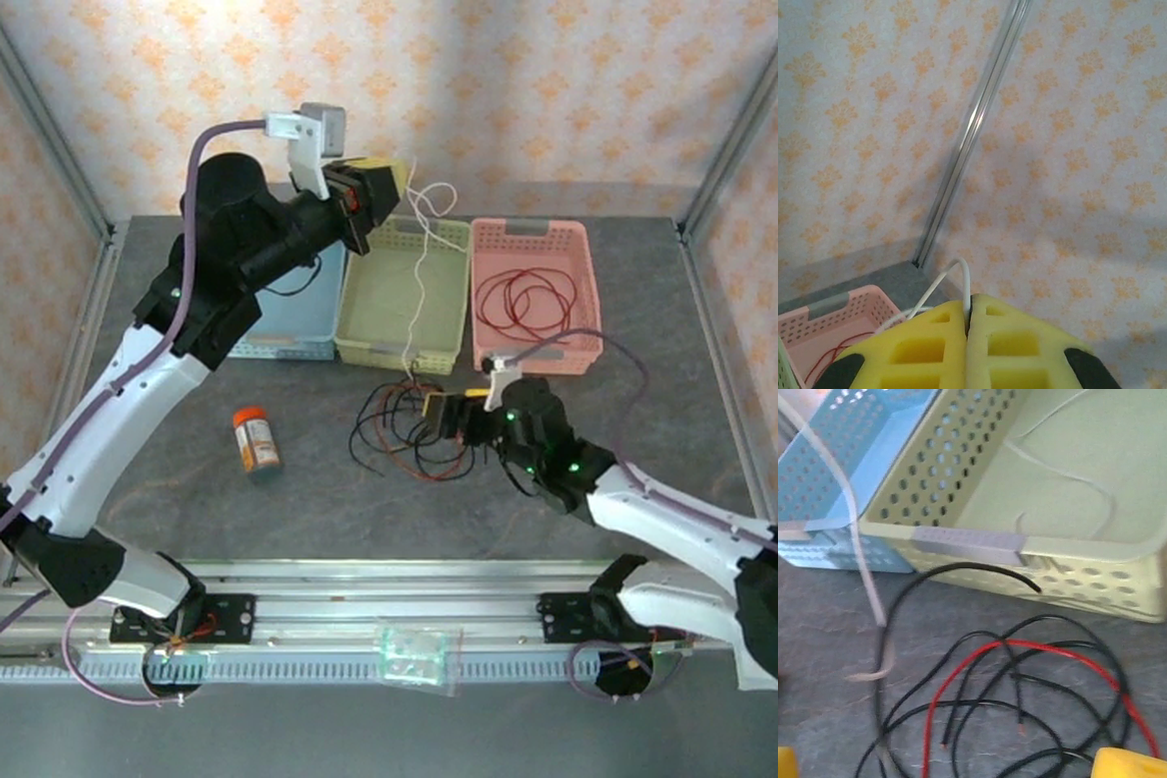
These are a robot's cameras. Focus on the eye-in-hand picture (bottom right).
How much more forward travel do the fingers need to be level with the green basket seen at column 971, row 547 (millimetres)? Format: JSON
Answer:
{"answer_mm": 146}
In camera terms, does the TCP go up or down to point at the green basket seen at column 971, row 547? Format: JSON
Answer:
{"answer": "up"}
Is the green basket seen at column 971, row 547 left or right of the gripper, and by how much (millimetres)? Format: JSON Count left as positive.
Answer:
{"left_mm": -14}
